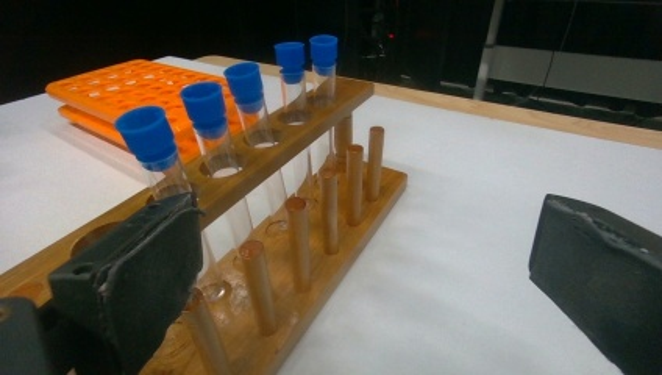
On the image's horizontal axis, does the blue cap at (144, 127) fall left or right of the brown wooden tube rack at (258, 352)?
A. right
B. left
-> B. left
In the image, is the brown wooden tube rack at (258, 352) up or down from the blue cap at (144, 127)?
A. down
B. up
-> A. down
